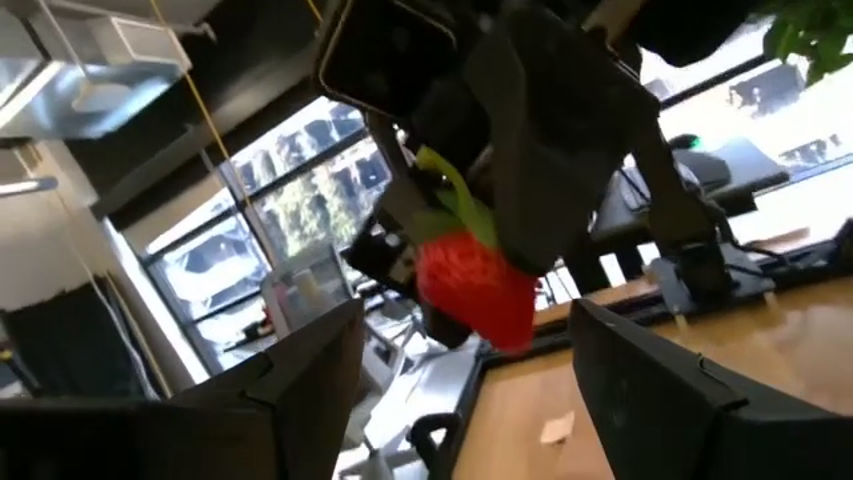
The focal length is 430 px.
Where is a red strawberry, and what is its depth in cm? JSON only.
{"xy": [472, 284], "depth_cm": 11.2}
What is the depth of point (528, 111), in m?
0.124
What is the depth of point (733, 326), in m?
0.537
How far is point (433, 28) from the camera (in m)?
0.172
